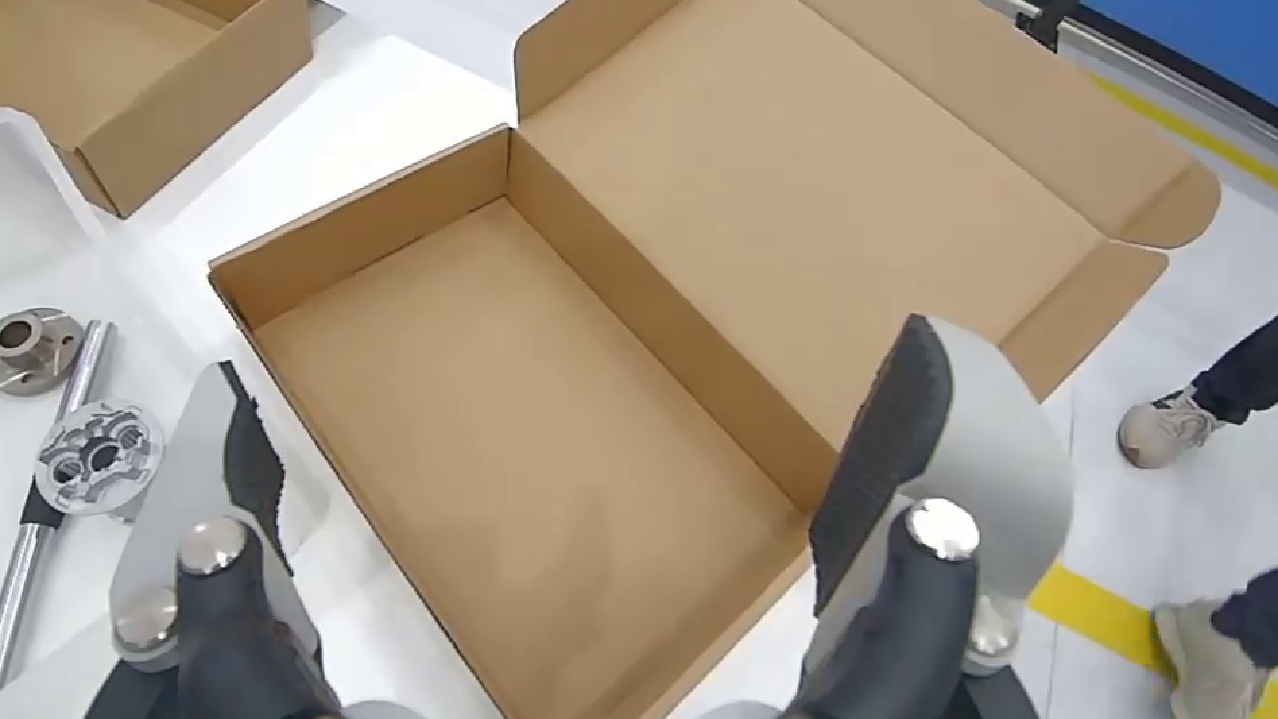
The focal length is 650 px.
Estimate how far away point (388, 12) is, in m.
1.44
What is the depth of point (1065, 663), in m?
1.03
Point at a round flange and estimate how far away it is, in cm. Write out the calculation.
Position in the image: (33, 348)
Opposite edges: (6, 391), (53, 308)
Size in the image = √((53 − 6)² + (391 − 308)²) = 95 px
True size ≈ 5.1 cm
Distance from the camera = focal length × true size ÷ size in the image = 650 × 5.1 ÷ 95 = 34.9 cm
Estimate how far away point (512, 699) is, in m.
0.32
